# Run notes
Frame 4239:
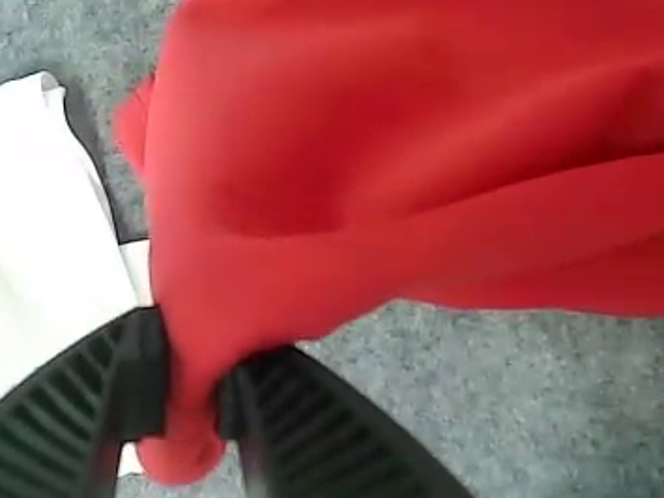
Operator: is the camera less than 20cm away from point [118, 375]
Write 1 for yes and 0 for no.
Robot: 1
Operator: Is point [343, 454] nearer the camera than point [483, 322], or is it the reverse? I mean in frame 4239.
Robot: point [343, 454]
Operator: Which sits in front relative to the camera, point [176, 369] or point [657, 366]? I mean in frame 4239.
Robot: point [176, 369]
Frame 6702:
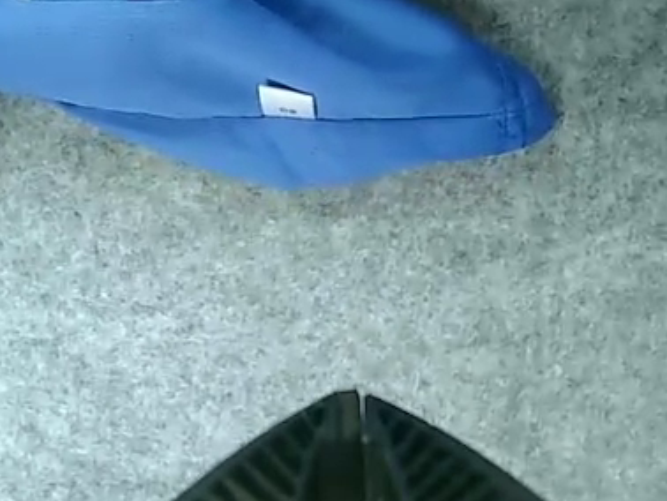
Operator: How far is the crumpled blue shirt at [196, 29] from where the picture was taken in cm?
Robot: 19.1
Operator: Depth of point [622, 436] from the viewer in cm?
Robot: 23.1
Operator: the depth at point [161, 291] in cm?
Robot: 26.2
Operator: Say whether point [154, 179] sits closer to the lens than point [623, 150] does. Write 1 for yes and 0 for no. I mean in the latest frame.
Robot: 0
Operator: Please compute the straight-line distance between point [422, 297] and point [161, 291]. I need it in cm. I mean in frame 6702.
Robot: 8.5
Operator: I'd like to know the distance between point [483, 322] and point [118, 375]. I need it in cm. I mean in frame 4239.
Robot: 17.2
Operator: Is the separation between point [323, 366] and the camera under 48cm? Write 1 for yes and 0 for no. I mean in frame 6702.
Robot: 1
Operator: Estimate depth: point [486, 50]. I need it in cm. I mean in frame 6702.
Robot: 20.5
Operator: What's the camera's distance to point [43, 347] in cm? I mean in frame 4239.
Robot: 26.3
